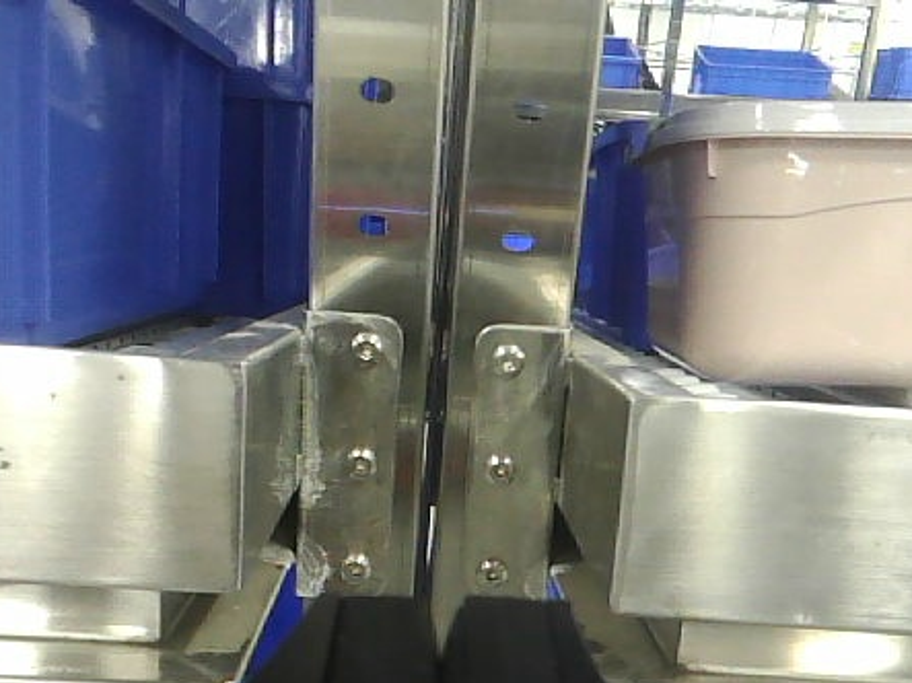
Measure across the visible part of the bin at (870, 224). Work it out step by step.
Real size ≈ 14.7 cm
Opposite edges: (868, 386), (872, 102)
Size in pixels = √((872 − 868)² + (386 − 102)²) = 284 px
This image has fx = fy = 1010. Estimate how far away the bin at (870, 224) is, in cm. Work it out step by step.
Depth = focal length × real size / size in pixels = 1010 × 14.7 / 284 = 52.3 cm
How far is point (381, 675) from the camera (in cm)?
9.6
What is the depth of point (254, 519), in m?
0.300
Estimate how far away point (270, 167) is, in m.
0.820
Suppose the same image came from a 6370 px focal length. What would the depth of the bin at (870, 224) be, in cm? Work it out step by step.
Depth = focal length × real size / size in pixels = 6370 × 14.7 / 284 = 329.7 cm
